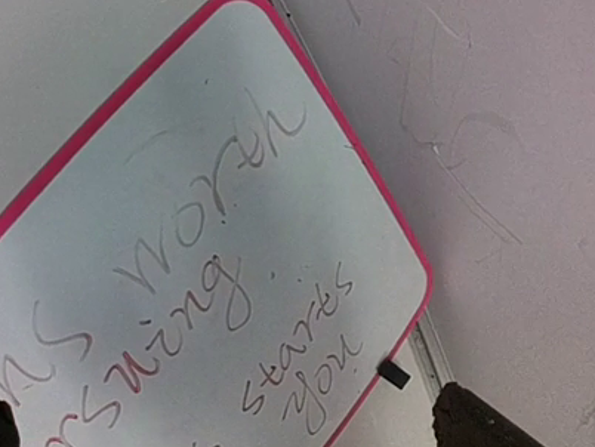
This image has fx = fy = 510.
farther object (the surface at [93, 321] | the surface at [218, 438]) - the surface at [218, 438]
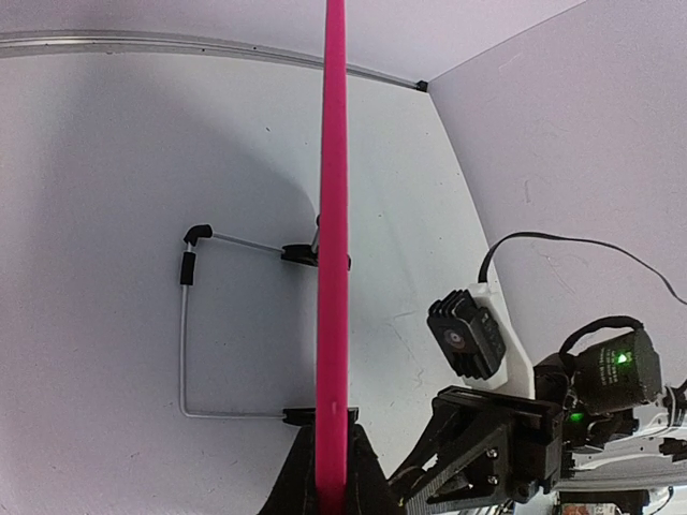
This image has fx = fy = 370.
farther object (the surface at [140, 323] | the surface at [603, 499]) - the surface at [603, 499]
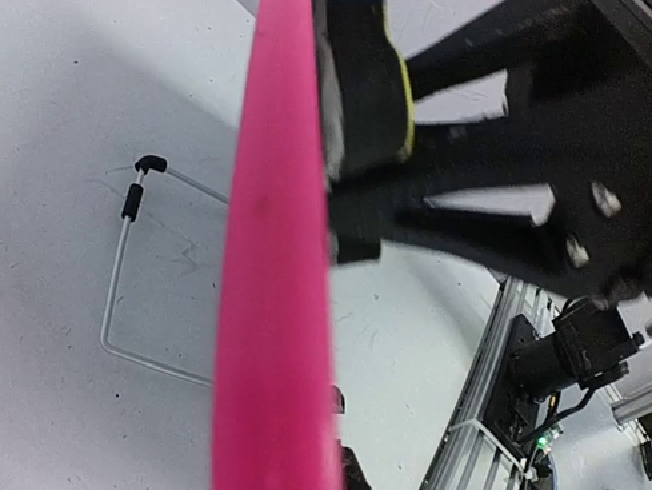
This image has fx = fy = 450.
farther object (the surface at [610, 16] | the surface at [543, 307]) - the surface at [543, 307]
